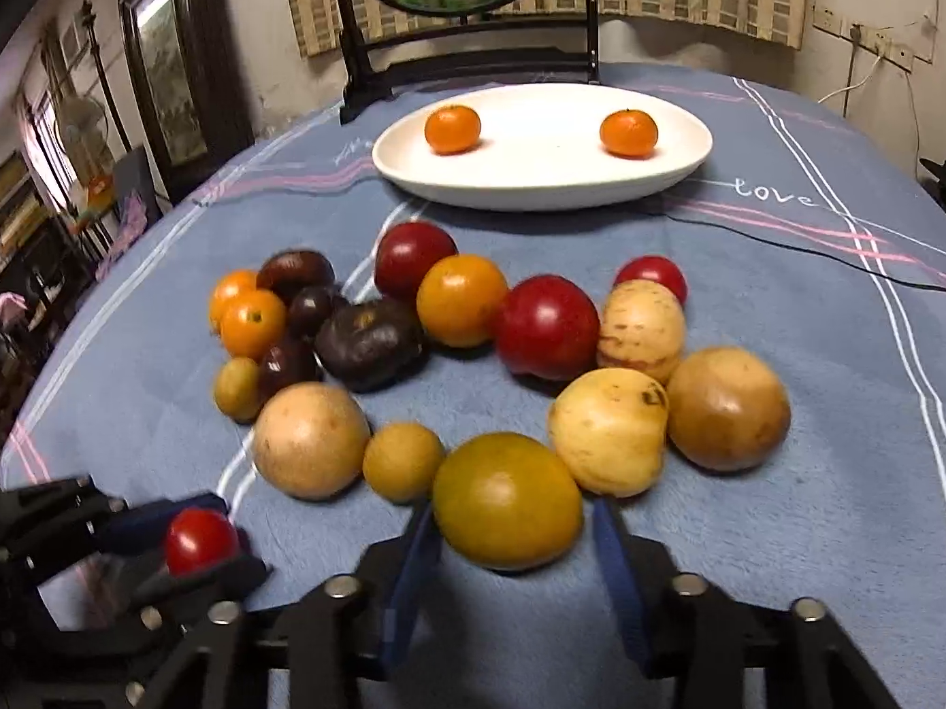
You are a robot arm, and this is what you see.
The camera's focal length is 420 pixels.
the on-screen vertical direction for getting the white oval plate at (540, 157) to the yellow-green round fruit at (506, 501) is down
Along the camera's depth axis, the white oval plate at (540, 157) relative to the yellow-green round fruit at (506, 501) is farther.
